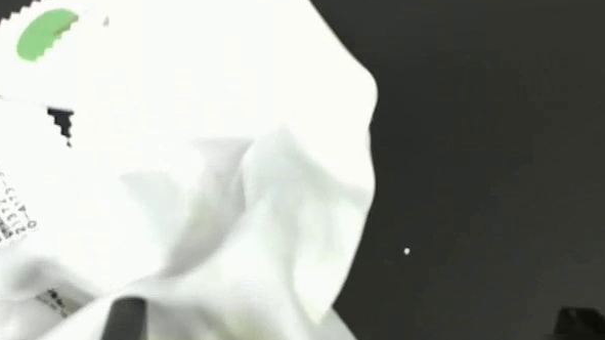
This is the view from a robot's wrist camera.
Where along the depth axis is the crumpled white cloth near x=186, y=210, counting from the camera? 20.4 cm
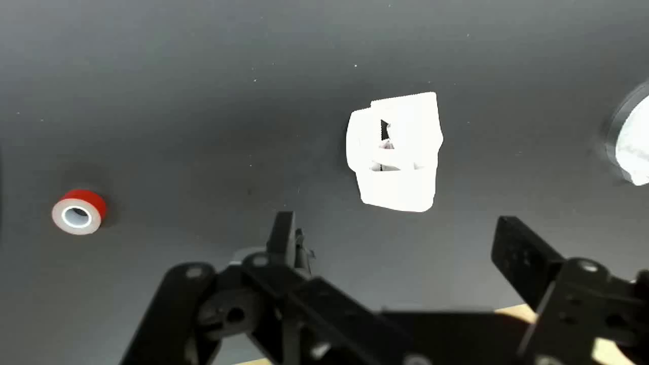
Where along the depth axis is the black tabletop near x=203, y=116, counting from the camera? 44.7 cm
